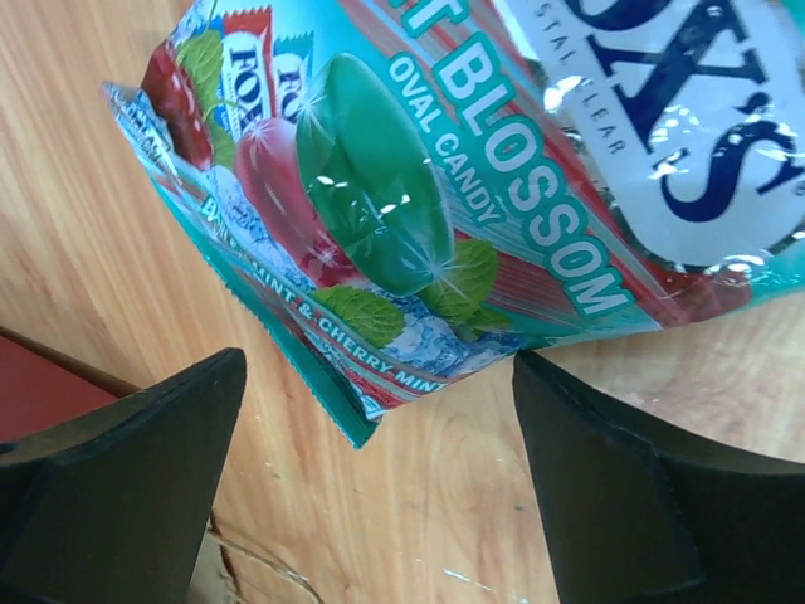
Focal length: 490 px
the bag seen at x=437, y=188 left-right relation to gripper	Right.
